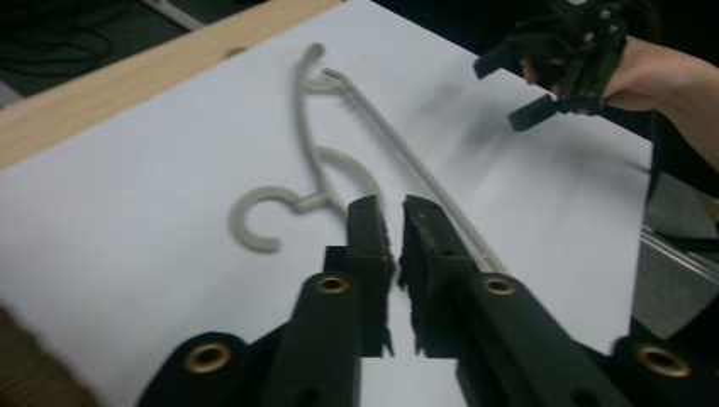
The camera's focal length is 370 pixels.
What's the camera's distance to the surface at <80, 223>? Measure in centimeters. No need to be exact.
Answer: The distance between the lens and the surface at <80, 223> is 29 centimeters.
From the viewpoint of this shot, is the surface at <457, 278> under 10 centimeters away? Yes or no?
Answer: yes
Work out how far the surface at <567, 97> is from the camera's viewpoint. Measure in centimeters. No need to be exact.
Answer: In camera coordinates, the surface at <567, 97> has a depth of 33 centimeters.
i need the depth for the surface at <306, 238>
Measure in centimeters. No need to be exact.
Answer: The camera is separated from the surface at <306, 238> by 32 centimeters.
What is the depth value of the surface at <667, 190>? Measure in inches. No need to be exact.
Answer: The surface at <667, 190> has a depth from the camera of 59 inches.
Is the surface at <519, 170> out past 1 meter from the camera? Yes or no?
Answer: no
